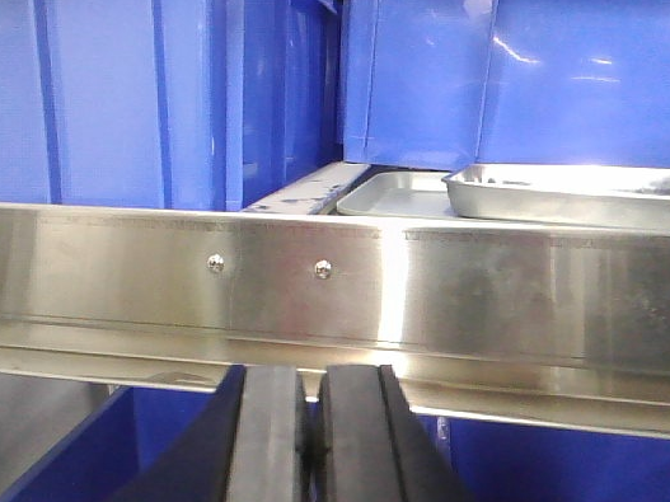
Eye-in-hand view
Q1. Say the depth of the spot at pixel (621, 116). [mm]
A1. ~552 mm.

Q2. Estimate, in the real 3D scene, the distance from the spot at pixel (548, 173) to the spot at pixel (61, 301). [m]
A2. ~0.419 m.

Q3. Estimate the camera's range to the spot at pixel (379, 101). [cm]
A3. ~57.7 cm.

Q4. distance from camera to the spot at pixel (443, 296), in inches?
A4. ~11.9 in.

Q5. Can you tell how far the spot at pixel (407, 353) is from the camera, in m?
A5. ~0.309 m.

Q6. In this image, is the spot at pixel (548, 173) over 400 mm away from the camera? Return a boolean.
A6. True

